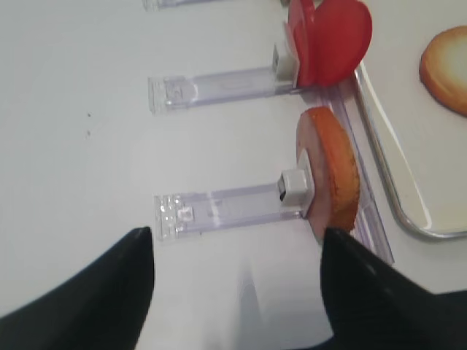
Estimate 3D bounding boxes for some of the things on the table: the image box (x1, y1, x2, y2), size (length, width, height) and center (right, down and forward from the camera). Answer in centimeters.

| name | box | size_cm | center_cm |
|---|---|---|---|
| clear plastic rail | [148, 23, 300, 114] | [14.7, 4.0, 4.8] | [-1.4, -10.1, 34.3] |

